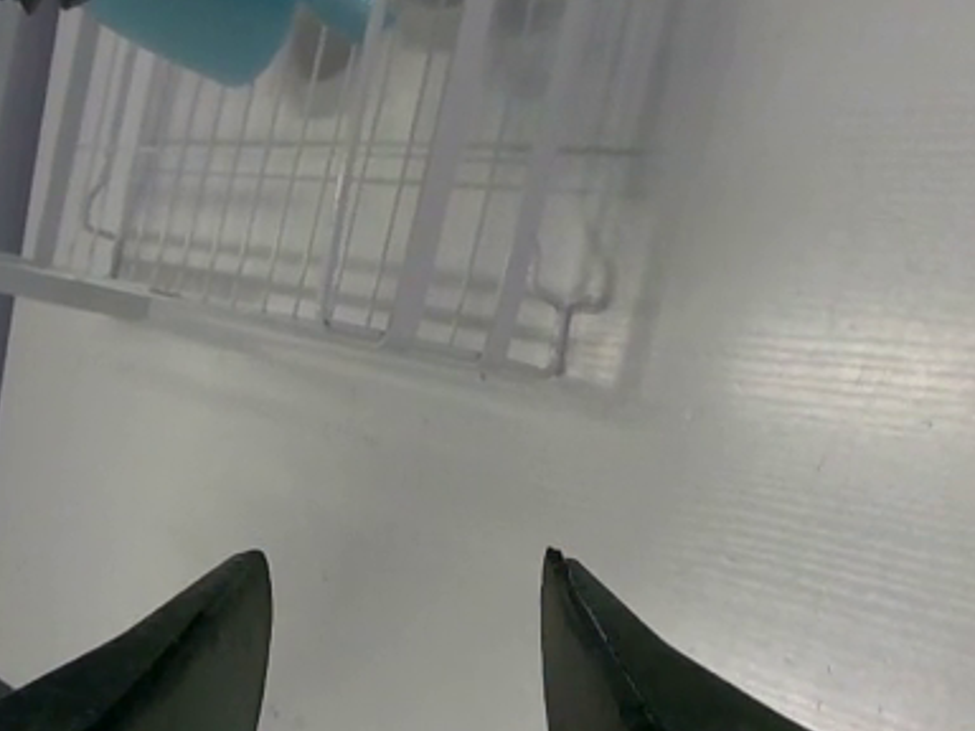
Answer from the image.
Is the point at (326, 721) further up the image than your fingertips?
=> no
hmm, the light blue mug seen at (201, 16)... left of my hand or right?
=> left
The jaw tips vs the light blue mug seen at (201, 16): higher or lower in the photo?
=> lower
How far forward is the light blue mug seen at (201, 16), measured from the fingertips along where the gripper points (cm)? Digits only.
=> 39.5
